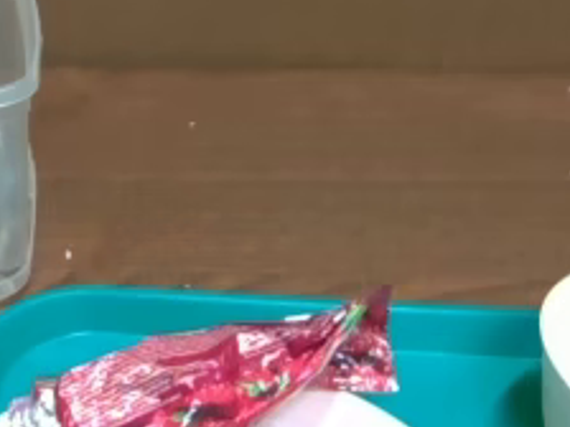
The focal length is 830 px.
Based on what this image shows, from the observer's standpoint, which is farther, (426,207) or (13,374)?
(426,207)

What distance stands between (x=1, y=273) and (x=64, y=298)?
44 millimetres

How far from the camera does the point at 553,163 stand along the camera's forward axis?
1.724 feet

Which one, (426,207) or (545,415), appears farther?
(426,207)

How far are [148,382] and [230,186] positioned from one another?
222mm

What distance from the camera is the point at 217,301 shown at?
1.168 feet

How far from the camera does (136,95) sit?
559mm

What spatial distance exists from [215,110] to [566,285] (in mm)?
280

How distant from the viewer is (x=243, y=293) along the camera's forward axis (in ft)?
1.281

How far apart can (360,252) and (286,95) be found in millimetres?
184

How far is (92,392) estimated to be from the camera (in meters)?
0.252

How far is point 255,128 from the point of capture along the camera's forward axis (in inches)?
20.96

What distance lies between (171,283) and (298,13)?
0.278 m

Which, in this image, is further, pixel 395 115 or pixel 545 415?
pixel 395 115

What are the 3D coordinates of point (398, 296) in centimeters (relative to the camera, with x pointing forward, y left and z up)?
(40.2, -5.0, -3.8)

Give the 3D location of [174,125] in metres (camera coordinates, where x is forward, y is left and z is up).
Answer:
(0.527, 0.072, 0.056)

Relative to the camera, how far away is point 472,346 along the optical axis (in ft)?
1.208

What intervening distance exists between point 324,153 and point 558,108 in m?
0.180

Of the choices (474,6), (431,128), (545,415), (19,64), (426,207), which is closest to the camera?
(545,415)

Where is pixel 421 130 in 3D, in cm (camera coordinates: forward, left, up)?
(54.7, -8.2, 5.3)

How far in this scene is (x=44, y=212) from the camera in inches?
16.90

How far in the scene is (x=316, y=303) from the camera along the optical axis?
363 millimetres

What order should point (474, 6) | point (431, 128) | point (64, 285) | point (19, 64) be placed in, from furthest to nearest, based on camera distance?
point (474, 6) → point (431, 128) → point (19, 64) → point (64, 285)
